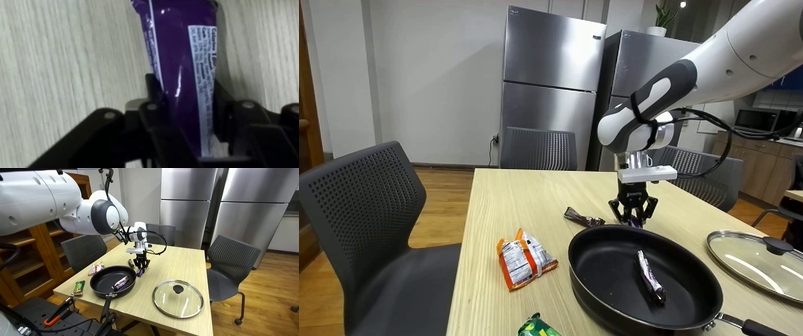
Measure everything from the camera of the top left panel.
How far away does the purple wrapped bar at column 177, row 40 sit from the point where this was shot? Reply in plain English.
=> The depth is 151 millimeters.
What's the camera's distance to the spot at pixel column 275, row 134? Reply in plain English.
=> Roughly 103 millimeters.
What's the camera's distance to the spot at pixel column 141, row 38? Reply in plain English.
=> Somewhere near 175 millimeters.
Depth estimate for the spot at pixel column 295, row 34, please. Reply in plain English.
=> 168 millimeters or so.
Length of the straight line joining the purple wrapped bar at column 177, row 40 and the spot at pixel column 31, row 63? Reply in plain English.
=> Roughly 95 millimeters.
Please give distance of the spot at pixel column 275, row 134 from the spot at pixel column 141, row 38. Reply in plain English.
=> Close to 96 millimeters.
